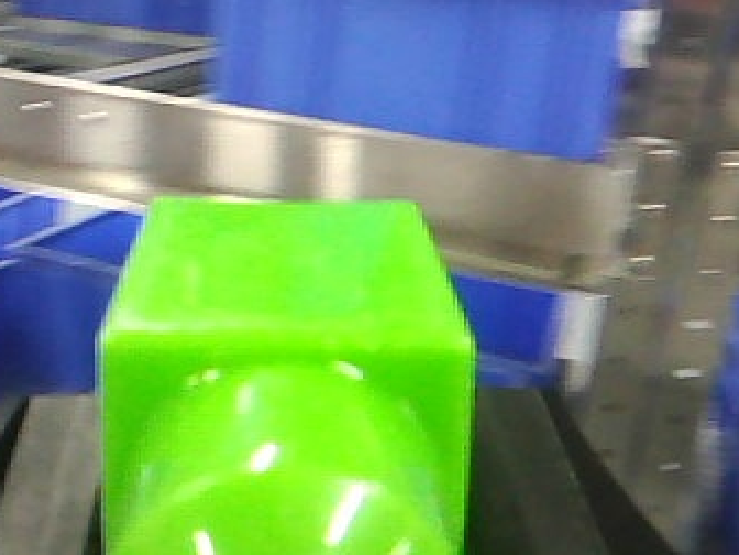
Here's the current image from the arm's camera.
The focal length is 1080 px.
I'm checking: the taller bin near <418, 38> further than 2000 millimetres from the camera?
Nope.

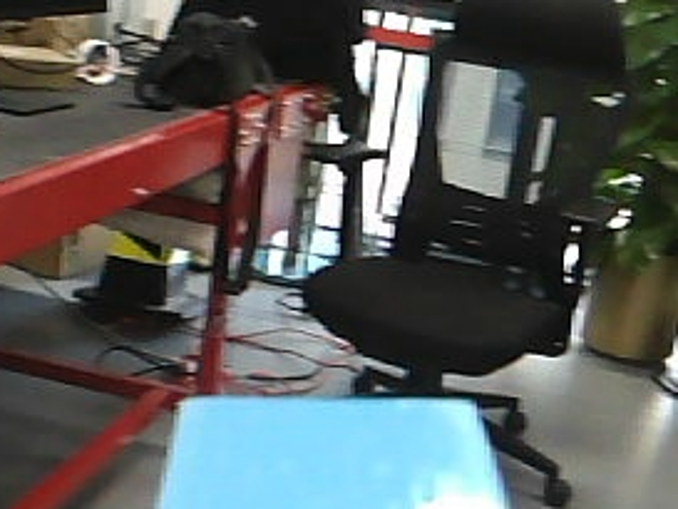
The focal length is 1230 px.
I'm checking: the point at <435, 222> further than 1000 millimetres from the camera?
Yep.

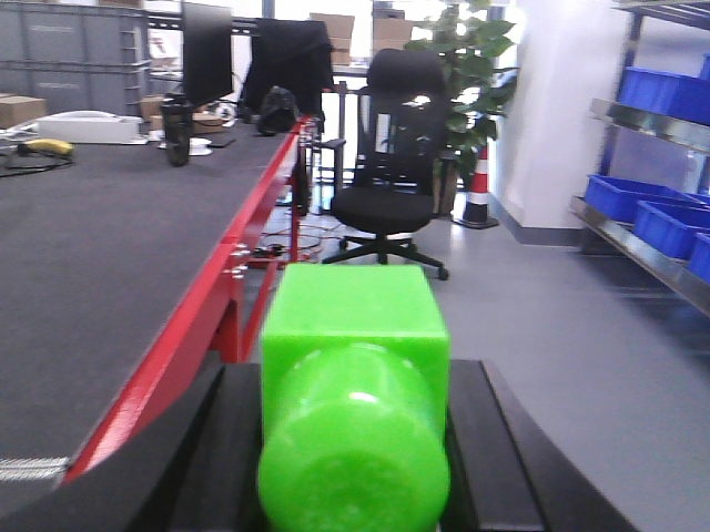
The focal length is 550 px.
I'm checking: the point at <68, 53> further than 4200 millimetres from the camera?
Nope.

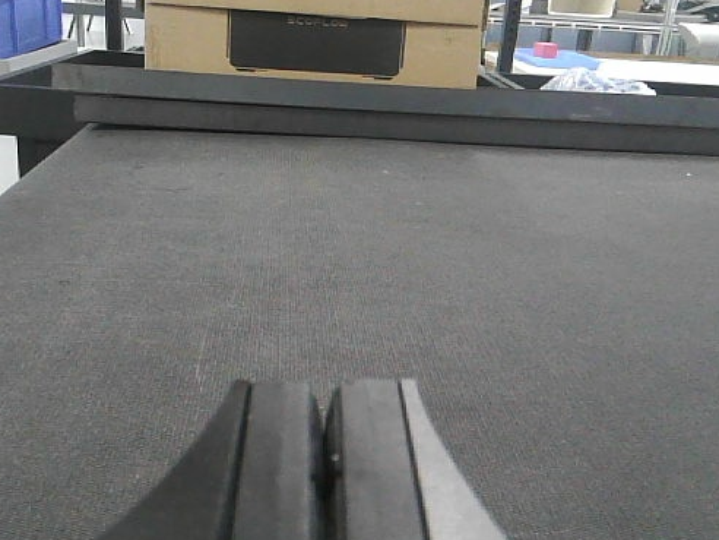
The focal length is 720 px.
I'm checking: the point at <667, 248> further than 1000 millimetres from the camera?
Nope.

